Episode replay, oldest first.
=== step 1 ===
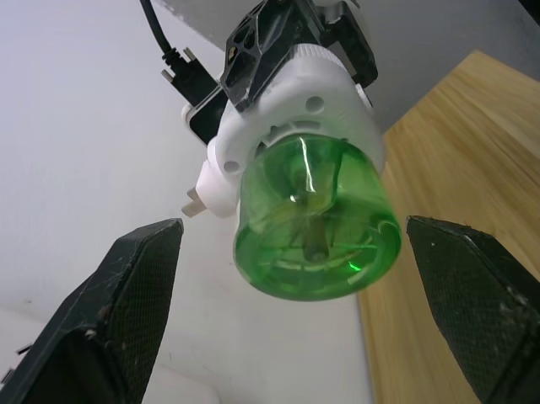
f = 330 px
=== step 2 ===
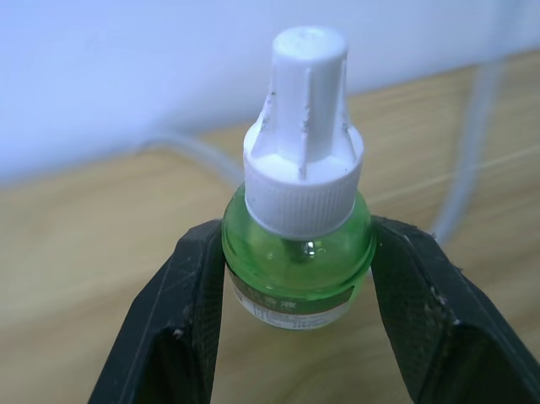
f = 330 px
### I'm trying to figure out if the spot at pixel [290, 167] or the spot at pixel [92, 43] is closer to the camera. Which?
the spot at pixel [290, 167]

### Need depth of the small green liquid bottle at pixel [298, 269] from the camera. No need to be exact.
7cm

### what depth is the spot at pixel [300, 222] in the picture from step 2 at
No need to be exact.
7cm

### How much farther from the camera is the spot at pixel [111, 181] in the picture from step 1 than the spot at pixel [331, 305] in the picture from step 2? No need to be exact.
24cm

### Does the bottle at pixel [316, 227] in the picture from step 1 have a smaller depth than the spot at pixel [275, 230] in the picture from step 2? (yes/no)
no

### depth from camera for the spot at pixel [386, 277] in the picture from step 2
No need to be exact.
8cm

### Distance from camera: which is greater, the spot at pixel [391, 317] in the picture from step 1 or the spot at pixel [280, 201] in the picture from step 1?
the spot at pixel [391, 317] in the picture from step 1

